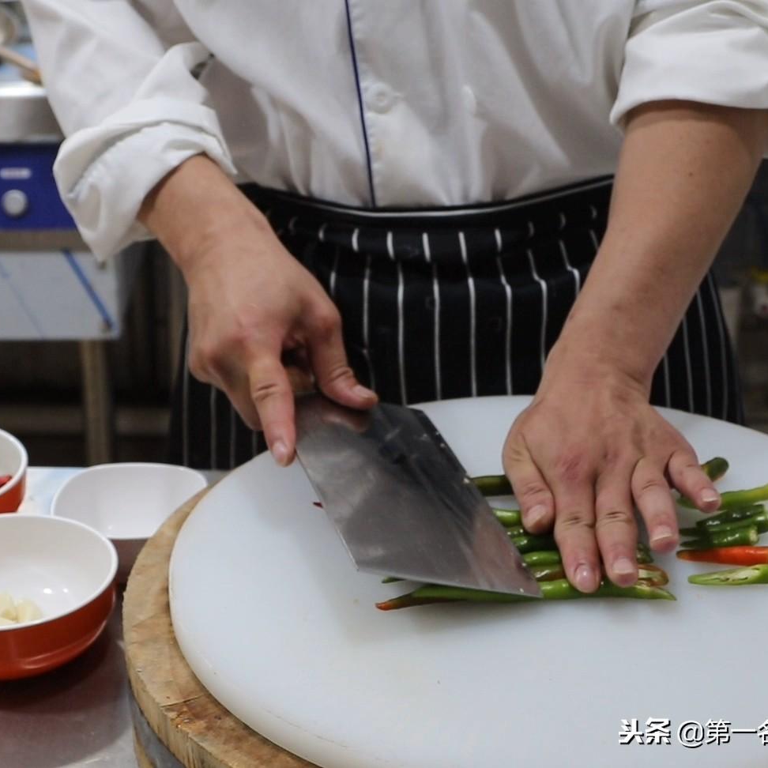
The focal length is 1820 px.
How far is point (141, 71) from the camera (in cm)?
119.6
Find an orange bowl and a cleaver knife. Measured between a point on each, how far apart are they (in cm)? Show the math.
Orange bowl: pixel (11, 570), depth ≈ 105.8 cm
Cleaver knife: pixel (404, 498), depth ≈ 99.1 cm
Difference across the image ≈ 23.0 cm
Depth difference = 105.8 − 99.1 = 6.7 cm
Total distance = √(difference across the image² + depth difference²) = √(23.0² + 6.7²) = 24.0 cm
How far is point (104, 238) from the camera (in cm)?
120.4
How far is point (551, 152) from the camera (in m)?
1.192
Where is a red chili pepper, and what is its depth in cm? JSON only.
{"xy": [729, 555], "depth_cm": 97.5}
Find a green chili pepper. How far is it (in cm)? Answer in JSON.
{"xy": [547, 589], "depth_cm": 94.3}
